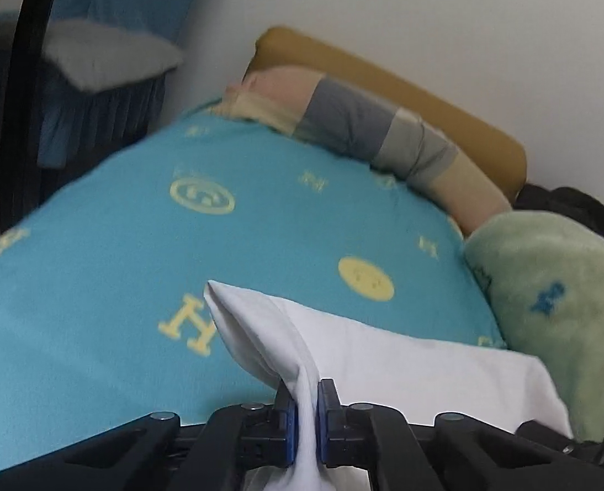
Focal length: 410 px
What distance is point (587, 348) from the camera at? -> Estimated at 0.372 metres.
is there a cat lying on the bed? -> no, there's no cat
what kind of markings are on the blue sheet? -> it has yellow smiley faces and letters printed on it.
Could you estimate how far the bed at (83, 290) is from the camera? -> Roughly 0.268 metres.
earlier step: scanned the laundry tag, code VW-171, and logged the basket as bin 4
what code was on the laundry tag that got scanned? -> VW-171
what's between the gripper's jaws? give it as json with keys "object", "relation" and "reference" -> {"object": "white cloth", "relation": "between", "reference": "black gripper jaws"}
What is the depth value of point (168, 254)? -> Estimated at 0.341 metres.
